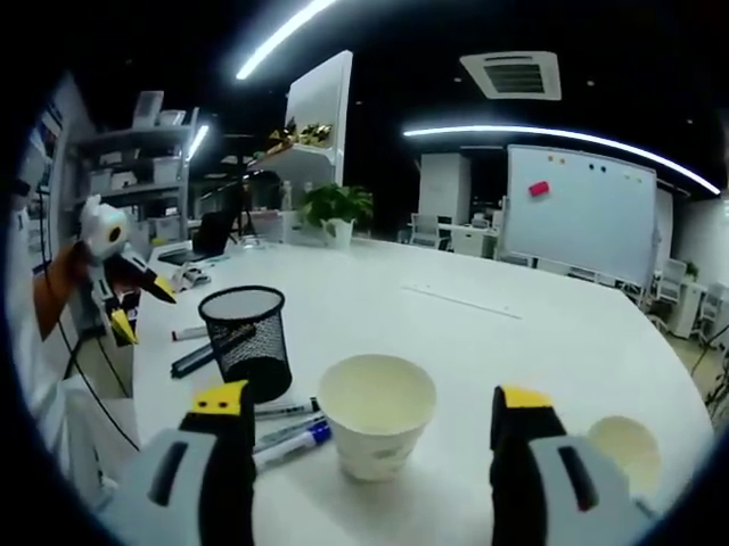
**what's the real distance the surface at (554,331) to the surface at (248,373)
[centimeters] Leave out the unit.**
48.2

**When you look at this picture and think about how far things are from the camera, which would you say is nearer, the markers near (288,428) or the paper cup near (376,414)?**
paper cup

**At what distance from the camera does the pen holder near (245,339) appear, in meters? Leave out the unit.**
0.175

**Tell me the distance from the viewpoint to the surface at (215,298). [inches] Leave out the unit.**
8.4

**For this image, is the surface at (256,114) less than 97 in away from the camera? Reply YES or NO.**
NO.

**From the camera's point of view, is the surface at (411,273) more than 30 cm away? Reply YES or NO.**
YES.

